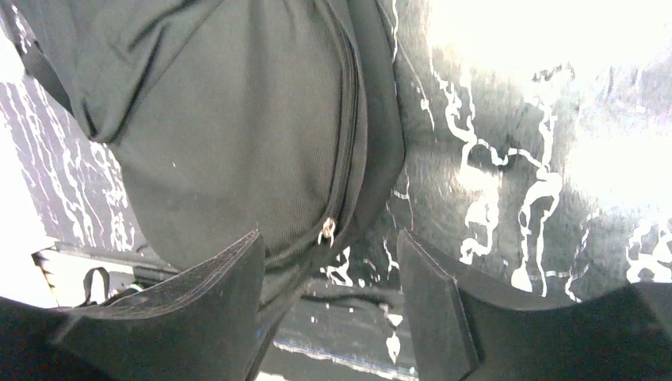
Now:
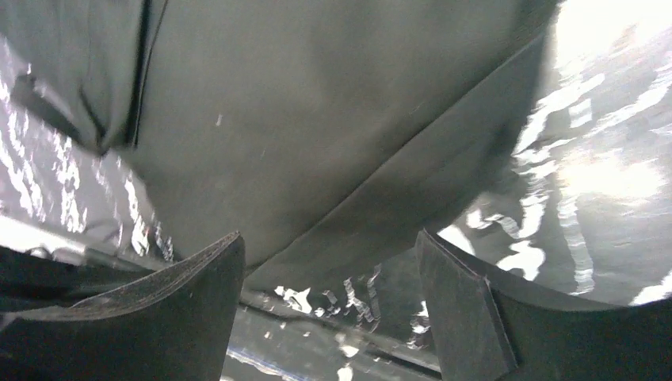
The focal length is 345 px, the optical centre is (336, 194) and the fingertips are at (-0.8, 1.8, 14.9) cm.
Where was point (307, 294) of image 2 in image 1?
[347, 267]
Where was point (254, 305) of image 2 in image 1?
[299, 293]
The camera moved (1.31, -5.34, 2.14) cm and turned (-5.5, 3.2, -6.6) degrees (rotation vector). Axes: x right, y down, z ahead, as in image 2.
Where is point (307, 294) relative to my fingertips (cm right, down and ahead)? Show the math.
Match in image 1: (347, 267)
Lens distortion: small
With the camera's turn undone = (347, 267) rotated by (5.5, -3.2, 6.6) degrees = (321, 233)
Disparity in y = 233 - 294 = -61 px
Pixels from centre = 233 - 194 = 39 px
Depth = (focal length * move down - pixels from centre * move ahead) / disparity = (345 * (-5.34) - 39 * 2.14) / (-61) = (-1842.3 - 83.46) / (-61) = -1925.76 / (-61) = 31.6 cm
Right of the camera = (x - centre x) * depth / focal length = (307 - 336) * 31.6 / 345 = -2.7 cm
Down from the camera = (y - centre y) * depth / focal length = (294 - 194) * 31.6 / 345 = 9.2 cm
Offset = (right, down, depth) - fingertips = (-2.7, 9.2, 31.6) - (-0.8, 1.8, 14.9) = (-1.9, 7.4, 16.7) cm
Between the fingers? no
